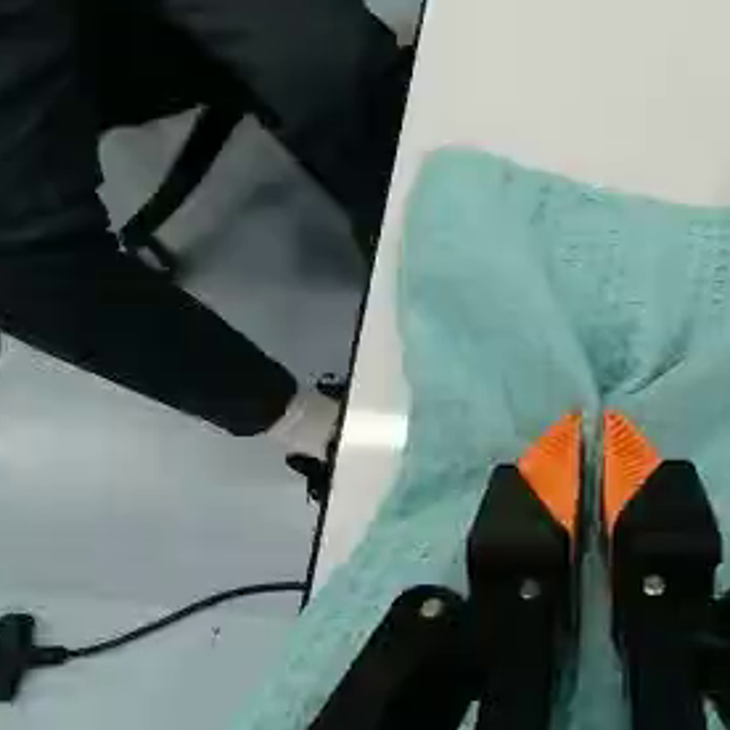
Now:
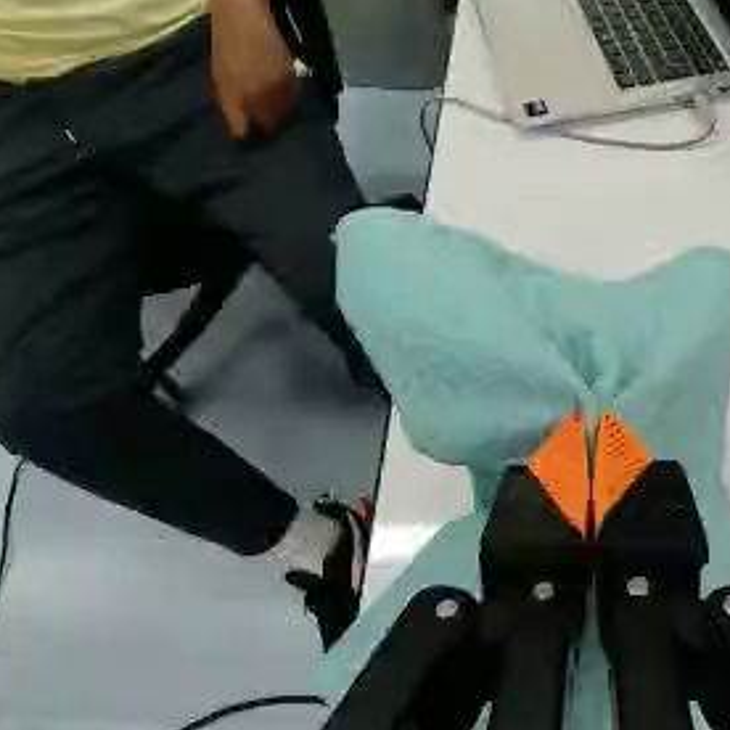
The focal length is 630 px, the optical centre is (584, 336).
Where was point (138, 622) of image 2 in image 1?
[133, 501]
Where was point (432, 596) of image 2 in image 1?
on the gripper
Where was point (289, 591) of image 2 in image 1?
[291, 475]
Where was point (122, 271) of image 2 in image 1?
[66, 80]
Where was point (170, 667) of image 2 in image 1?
[168, 548]
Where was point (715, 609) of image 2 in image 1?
on the gripper
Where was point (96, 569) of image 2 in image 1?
[86, 444]
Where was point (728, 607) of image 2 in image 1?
on the gripper
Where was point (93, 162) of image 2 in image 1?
out of view
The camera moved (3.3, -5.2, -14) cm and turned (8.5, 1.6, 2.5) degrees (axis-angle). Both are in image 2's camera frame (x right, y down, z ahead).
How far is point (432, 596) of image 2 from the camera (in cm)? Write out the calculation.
Match in image 1: it moves with the camera, so can't triangulate
Depth ~ 12.6 cm
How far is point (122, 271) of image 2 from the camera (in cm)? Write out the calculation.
Match in image 1: (66, 80)
Lens distortion: too large to triangulate
Depth ~ 75.2 cm
